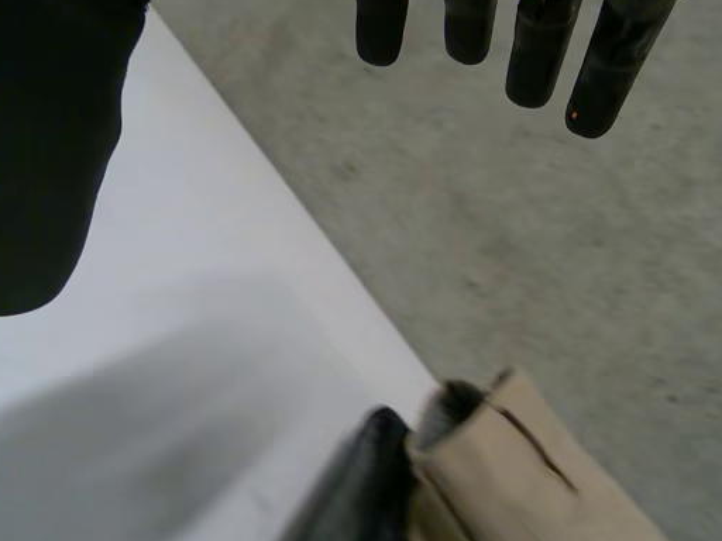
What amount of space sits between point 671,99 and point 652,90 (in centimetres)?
2.1

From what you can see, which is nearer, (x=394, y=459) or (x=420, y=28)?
(x=394, y=459)

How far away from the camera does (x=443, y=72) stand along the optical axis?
2.075ft

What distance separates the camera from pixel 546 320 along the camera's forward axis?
64.2 centimetres

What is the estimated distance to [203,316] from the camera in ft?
1.275

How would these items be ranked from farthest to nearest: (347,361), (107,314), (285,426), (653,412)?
1. (653,412)
2. (347,361)
3. (285,426)
4. (107,314)

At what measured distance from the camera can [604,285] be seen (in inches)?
24.32

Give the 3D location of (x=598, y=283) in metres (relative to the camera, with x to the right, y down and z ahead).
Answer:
(0.265, 0.015, 0.619)

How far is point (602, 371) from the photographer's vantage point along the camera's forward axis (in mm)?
633

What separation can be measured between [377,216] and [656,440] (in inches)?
16.12

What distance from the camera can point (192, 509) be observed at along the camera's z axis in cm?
28.2

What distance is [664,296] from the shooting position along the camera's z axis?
60.1 cm

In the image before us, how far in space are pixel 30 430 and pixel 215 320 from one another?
16.4cm

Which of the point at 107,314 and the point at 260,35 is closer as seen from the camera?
the point at 107,314

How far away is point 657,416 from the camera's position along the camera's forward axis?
0.622m

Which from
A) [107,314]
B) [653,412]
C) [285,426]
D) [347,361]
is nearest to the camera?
[107,314]

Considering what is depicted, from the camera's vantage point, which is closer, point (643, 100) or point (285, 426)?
point (285, 426)

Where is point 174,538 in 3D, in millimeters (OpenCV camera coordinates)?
(-88, 127, 263)

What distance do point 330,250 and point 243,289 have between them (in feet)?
0.788

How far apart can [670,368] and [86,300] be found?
586 mm

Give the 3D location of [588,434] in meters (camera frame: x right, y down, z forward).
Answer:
(0.265, 0.191, 0.648)

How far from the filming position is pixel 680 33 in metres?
0.558

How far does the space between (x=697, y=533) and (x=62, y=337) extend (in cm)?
68.7
